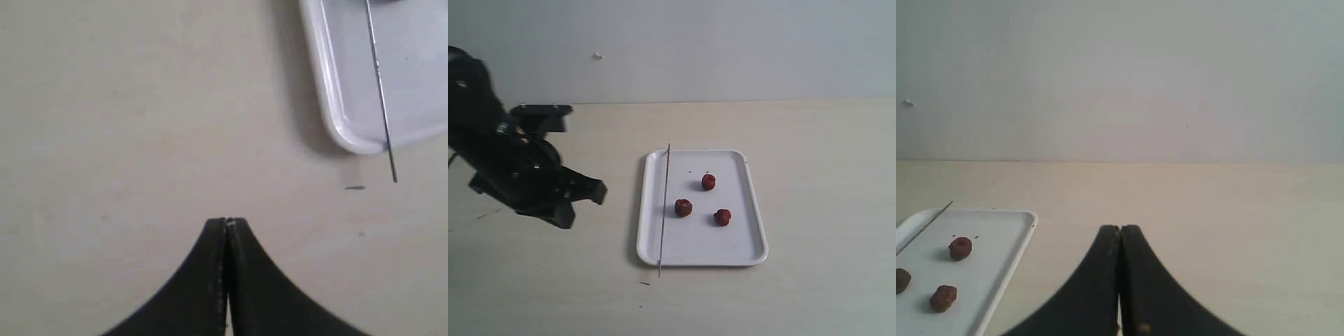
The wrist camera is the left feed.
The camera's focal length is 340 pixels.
Left or right: which way must the jaws travel to line up with the skewer at (379, 76)? Tell me briefly.
=> Going by the photo, right.
Say whether I should move up or down, in my camera's view, to point at the skewer at (379, 76). Tell me briefly.
=> Up, in its own frame.
In gripper-forward terms, how far away is the skewer at (379, 76) from the tips? Answer in centimetres. Tell me briefly.
=> 12.5 cm ahead.
